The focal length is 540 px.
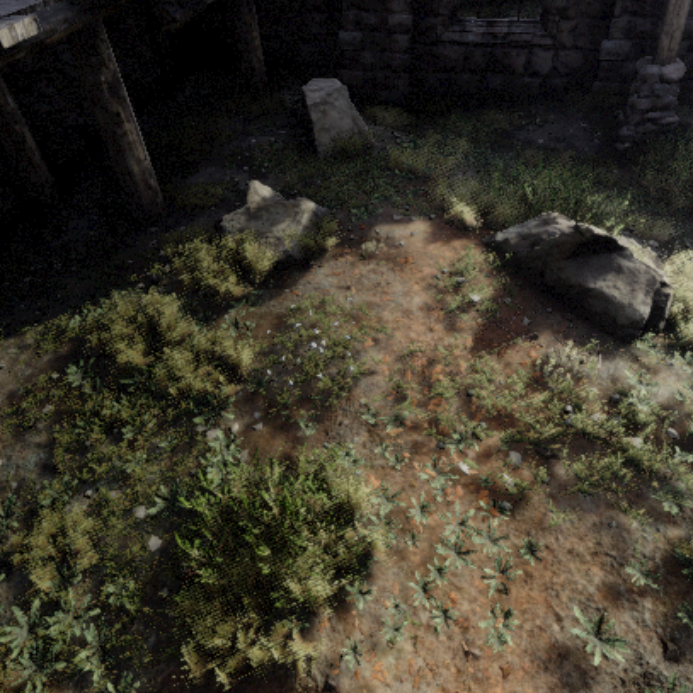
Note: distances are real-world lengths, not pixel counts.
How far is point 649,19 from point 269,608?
424 inches

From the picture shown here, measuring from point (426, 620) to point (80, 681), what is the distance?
7.47 ft

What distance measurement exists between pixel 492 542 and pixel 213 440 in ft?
7.70

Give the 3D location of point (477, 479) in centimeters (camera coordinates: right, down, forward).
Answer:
(98, 101, 414)

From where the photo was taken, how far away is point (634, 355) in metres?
4.80

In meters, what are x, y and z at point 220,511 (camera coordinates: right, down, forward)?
(-0.96, 1.26, 4.06)

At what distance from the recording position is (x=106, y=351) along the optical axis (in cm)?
547

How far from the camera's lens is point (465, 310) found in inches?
212

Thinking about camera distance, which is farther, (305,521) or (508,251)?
(508,251)

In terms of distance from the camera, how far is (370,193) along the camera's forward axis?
22.7 ft

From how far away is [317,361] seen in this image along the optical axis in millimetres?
5026

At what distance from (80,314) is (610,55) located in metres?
9.68

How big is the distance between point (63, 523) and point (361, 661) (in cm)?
247

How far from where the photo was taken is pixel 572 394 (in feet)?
14.9

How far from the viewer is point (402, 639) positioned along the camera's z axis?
3.37 metres

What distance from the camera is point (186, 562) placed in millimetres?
3865

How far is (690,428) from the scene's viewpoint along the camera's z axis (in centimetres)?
425

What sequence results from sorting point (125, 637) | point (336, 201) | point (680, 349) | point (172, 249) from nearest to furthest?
point (125, 637) < point (680, 349) < point (172, 249) < point (336, 201)

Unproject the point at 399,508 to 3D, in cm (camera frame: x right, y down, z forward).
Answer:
(38, 121, 403)

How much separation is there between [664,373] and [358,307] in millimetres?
2719

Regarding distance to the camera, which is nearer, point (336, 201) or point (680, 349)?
point (680, 349)

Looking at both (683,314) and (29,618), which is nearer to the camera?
(29,618)

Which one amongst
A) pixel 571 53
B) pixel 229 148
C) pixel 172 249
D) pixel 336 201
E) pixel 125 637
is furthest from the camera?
pixel 571 53
